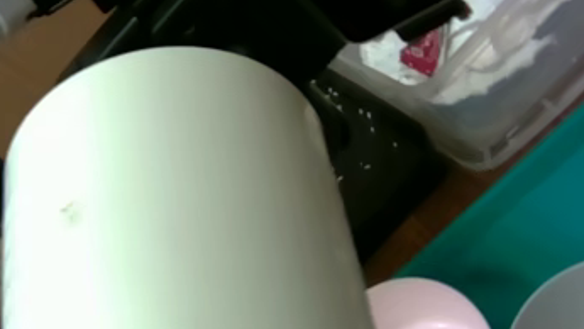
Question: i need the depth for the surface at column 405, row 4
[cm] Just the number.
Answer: 17.4

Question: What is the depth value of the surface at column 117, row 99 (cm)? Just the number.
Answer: 9.0

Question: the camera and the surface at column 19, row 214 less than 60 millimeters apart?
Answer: No.

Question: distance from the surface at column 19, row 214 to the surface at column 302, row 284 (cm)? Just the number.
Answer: 4.9

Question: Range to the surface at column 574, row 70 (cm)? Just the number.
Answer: 44.0

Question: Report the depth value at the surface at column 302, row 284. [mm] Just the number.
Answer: 83

